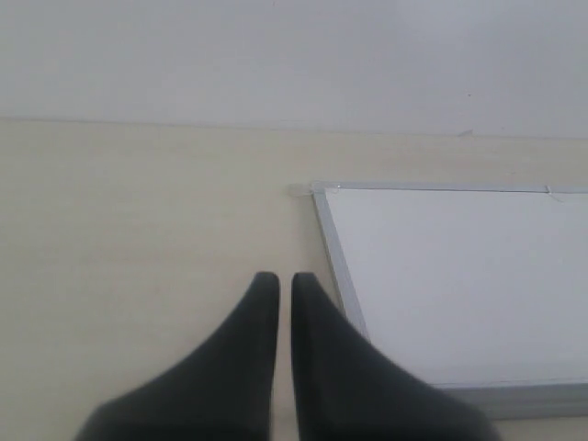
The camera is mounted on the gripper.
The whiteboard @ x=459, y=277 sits 42 centimetres from the camera.
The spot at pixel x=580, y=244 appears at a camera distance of 48 centimetres.
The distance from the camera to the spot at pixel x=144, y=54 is 61 centimetres.
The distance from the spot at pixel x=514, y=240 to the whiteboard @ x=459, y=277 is 10 centimetres.
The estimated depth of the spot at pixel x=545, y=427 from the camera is 30 centimetres.
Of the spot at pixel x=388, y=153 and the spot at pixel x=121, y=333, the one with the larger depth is the spot at pixel x=388, y=153.
